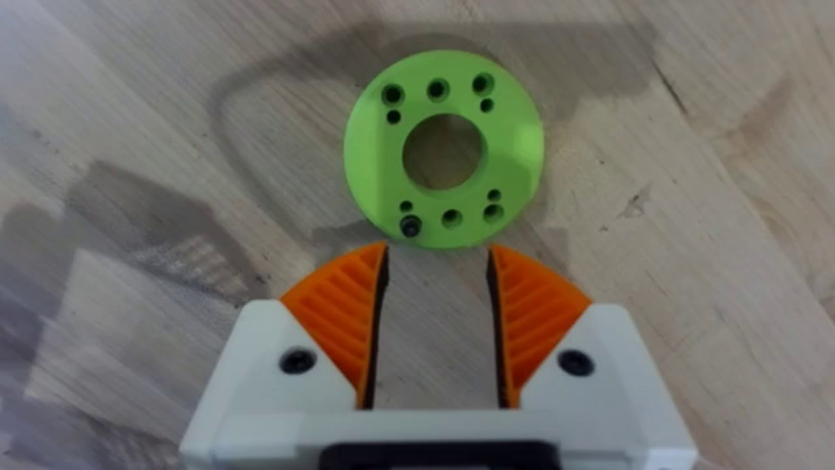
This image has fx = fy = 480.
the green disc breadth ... 8.8 centimeters
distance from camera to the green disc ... 20.9 centimeters
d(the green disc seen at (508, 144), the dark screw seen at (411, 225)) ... 5.6 centimeters
